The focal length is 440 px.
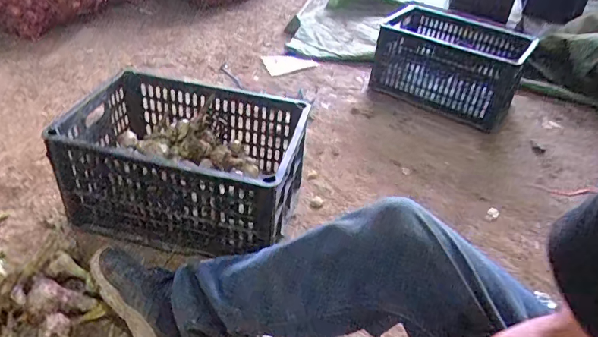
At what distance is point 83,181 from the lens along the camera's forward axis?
848 millimetres

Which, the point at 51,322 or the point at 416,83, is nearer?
the point at 51,322

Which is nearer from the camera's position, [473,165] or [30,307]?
[30,307]

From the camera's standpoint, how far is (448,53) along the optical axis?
4.565ft

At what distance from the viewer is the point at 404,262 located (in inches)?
20.12

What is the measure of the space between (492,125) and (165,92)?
1.12 m

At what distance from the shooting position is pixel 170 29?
1.84m

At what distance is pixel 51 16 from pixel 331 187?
128.3 cm

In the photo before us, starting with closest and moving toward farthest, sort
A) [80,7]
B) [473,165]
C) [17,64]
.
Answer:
[473,165] < [17,64] < [80,7]

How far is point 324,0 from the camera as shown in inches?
81.59

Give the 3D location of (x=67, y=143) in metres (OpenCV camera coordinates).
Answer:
(-0.414, -0.044, 0.794)

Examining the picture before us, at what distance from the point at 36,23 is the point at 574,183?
73.68 inches

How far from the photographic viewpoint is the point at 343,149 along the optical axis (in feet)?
4.15

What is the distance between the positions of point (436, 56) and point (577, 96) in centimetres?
77.6

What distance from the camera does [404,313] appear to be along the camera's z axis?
0.50 meters

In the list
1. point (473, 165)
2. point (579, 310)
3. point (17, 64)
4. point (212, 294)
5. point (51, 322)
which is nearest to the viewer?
point (579, 310)

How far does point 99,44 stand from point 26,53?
239 millimetres

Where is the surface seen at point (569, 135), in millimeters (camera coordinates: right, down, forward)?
(924, -113, 1518)

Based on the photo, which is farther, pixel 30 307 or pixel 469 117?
pixel 469 117

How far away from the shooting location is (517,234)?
3.561 ft

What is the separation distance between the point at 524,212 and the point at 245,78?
3.145 ft

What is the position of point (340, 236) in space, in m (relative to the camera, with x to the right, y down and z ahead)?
(0.053, 0.086, 0.565)

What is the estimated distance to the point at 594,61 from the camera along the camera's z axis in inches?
65.91
